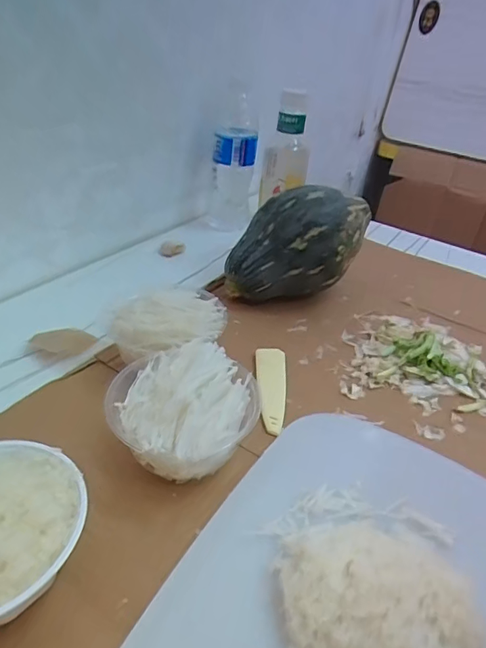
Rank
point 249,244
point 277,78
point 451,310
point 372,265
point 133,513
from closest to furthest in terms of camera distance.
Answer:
point 133,513 → point 249,244 → point 451,310 → point 372,265 → point 277,78

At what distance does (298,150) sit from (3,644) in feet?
2.128

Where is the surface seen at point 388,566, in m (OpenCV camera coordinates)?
(0.086, 0.143, 0.279)

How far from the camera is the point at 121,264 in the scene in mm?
614

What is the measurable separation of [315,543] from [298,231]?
31.8 cm

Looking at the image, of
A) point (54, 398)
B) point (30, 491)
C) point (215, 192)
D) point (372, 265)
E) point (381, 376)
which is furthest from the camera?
point (215, 192)

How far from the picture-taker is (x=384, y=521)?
0.330m

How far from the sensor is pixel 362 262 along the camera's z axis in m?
0.667

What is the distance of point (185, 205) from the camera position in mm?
759

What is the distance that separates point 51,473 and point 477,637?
0.265 metres

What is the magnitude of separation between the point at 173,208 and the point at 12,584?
59.0 cm

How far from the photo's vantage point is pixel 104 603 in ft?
0.912

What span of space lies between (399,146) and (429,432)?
3.357 feet

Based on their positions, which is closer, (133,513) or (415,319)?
(133,513)

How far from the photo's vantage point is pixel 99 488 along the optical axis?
1.110 ft

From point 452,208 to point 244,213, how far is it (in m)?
0.698

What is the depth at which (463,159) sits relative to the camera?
115.3 cm

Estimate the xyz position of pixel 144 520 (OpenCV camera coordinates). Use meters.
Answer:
(-0.068, 0.135, 0.324)

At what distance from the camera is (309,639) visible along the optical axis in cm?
25.6

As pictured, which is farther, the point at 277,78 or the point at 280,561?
the point at 277,78

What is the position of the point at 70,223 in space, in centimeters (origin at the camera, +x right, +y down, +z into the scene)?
(-20.7, -12.0, 56.6)

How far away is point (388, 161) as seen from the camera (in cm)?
131.0

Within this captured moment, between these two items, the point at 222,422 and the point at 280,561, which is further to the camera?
the point at 222,422
